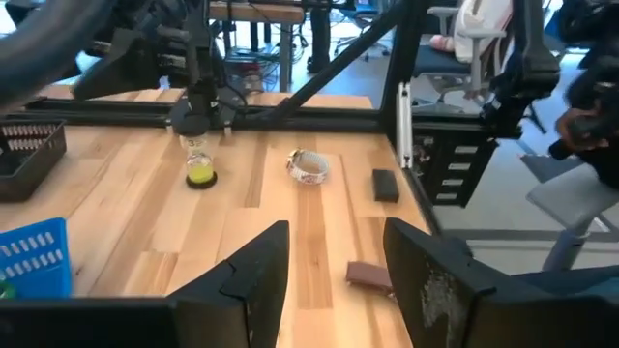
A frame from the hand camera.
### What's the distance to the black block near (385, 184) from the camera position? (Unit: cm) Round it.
48

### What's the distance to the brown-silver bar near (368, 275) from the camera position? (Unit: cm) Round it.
34

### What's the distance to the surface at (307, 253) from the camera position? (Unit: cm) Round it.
38

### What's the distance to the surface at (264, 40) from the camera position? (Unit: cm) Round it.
327

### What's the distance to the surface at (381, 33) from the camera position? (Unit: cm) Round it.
51

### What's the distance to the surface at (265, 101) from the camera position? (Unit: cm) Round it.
71

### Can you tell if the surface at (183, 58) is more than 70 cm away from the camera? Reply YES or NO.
NO

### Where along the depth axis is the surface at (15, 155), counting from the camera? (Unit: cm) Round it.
50

